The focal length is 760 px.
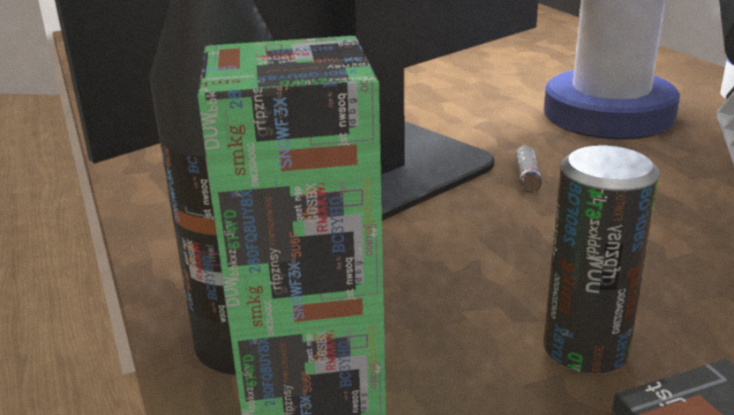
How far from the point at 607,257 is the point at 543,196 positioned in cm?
26.1

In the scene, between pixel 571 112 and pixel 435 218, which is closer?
pixel 435 218

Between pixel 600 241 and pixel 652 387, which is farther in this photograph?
pixel 600 241

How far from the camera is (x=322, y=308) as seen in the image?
0.36 m

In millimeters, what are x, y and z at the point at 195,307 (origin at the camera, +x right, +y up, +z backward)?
(-105, -61, -467)

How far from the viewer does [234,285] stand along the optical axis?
0.35m

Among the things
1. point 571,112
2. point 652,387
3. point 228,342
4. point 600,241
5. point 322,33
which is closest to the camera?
point 652,387

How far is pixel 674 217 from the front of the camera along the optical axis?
0.64m

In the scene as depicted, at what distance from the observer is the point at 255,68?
33.1cm

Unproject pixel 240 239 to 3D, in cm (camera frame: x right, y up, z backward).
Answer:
(-5.6, -1.4, -33.7)

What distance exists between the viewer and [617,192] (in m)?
0.41

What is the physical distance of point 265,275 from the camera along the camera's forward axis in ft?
1.14

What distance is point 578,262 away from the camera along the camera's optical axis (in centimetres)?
43.4

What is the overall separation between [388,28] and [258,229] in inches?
14.31

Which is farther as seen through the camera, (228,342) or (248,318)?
(228,342)

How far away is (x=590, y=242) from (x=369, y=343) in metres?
0.14

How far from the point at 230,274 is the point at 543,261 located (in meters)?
0.31

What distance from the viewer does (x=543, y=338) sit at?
0.49 metres

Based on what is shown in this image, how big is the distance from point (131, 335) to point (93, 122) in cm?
15.0

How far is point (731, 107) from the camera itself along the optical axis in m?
0.50

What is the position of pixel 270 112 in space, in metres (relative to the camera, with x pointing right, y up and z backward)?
(-0.039, 0.039, -0.312)

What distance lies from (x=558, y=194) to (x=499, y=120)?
1.389 ft

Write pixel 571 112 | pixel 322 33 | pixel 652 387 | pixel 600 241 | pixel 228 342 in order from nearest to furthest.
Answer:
pixel 652 387 < pixel 600 241 < pixel 228 342 < pixel 322 33 < pixel 571 112
